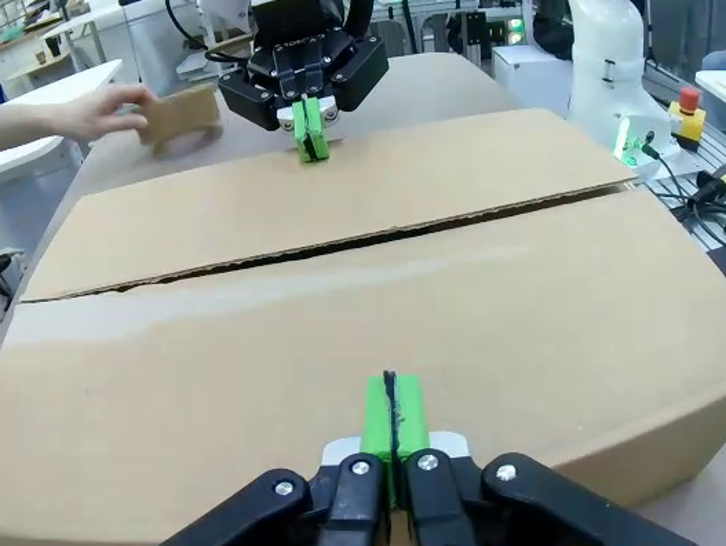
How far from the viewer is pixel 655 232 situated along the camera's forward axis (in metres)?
0.206

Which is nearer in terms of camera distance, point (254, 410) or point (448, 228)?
point (254, 410)

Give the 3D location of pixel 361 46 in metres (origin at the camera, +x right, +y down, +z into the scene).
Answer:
(0.000, -0.165, 0.339)

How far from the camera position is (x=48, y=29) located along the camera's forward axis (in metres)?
2.903

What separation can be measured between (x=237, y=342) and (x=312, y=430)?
5.0 centimetres

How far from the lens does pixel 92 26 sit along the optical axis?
265.9 cm

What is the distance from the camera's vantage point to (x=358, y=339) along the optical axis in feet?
0.592

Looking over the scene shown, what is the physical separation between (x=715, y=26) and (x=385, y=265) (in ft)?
12.272

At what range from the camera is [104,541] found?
0.128 metres

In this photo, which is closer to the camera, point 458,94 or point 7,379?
point 7,379

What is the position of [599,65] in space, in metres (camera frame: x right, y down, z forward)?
(0.342, -0.294, 0.617)

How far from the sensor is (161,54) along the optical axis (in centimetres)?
314.5

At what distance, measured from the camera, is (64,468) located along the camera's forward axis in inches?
5.75

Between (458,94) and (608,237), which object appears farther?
(458,94)

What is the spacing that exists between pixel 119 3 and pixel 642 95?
3.055 meters

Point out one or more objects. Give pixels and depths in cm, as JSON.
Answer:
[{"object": "person", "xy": [101, 110], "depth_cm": 54.5}]

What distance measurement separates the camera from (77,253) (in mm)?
253

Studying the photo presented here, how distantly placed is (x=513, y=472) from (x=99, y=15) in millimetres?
3430
